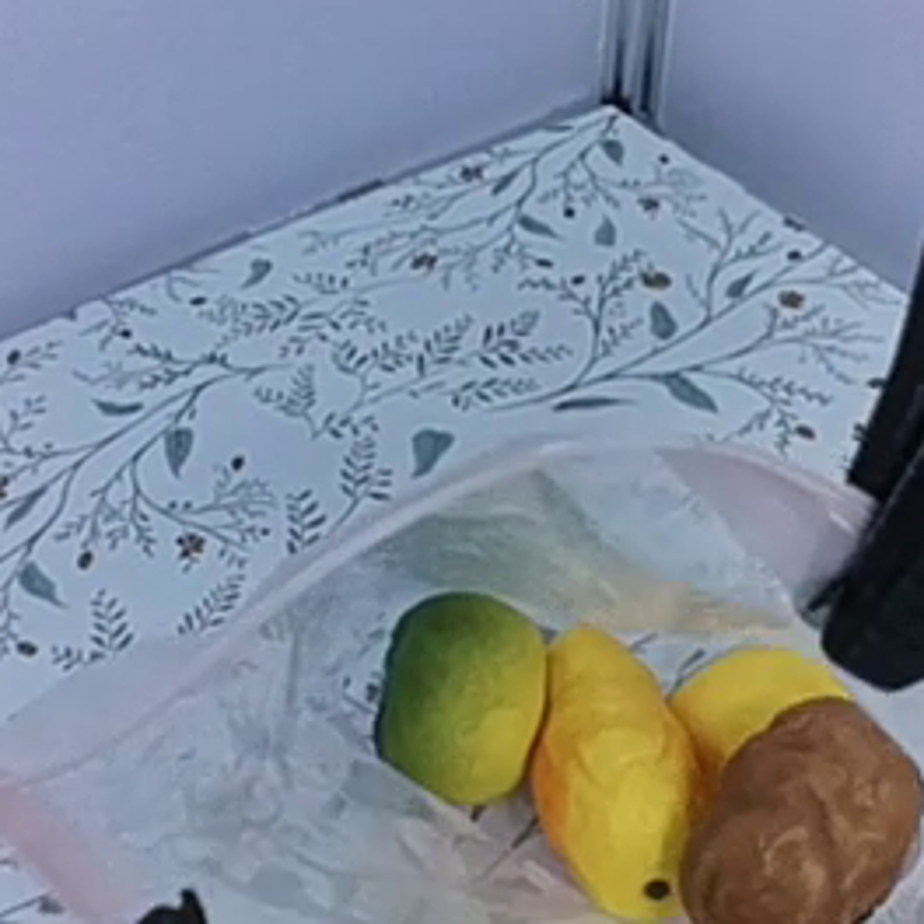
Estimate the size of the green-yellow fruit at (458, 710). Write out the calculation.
Real size ≈ 7.3 cm
Edge pixels: (437, 797), (487, 597)
Apparent size = √((487 − 437)² + (797 − 597)²) = 206 px
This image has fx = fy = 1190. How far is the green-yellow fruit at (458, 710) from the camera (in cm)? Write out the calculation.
Distance = focal length × real size / apparent size = 1190 × 7.3 / 206 = 42.2 cm
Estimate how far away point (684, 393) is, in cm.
58.0
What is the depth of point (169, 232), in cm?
64.2
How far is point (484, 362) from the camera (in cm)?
58.8
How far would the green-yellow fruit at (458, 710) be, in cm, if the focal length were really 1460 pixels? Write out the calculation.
Distance = focal length × real size / apparent size = 1460 × 7.3 / 206 = 51.7 cm
